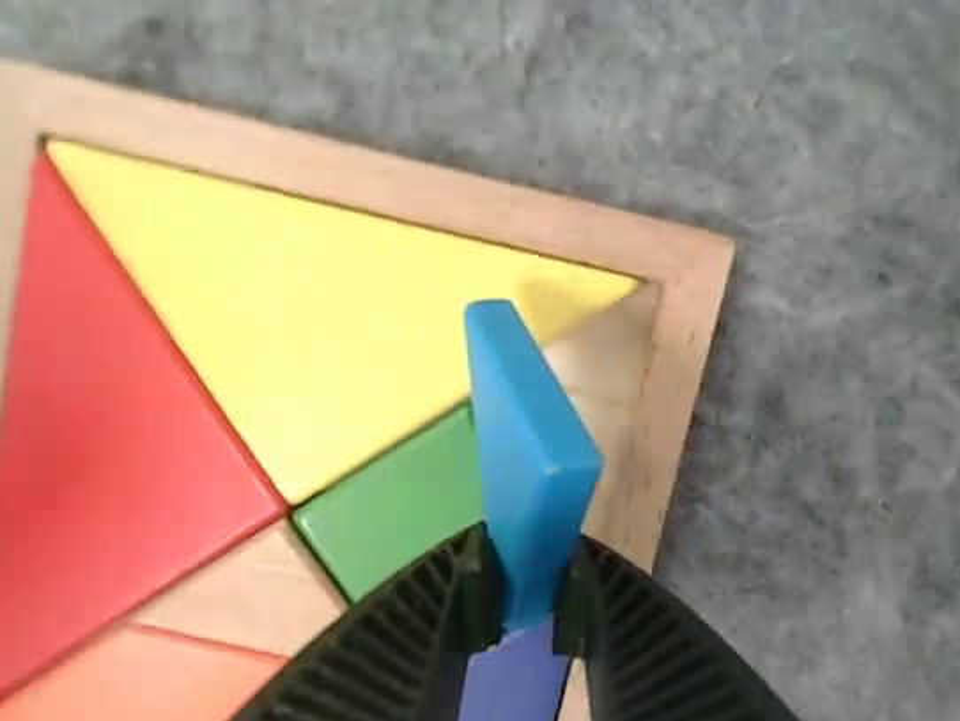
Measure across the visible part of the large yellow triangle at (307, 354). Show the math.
Actual size ≈ 4.8 cm
Edge pixels: (276, 484), (342, 210)
Apparent size = √((342 − 276)² + (484 − 210)²) = 282 px
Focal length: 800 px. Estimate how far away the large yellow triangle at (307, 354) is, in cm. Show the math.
Depth = focal length × actual size ÷ apparent size = 800 × 4.8 ÷ 282 = 13.6 cm
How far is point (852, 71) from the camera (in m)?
0.134
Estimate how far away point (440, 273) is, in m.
0.133
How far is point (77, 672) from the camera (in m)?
0.145
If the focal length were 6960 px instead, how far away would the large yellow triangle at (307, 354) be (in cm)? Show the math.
Depth = focal length × actual size ÷ apparent size = 6960 × 4.8 ÷ 282 = 118.5 cm
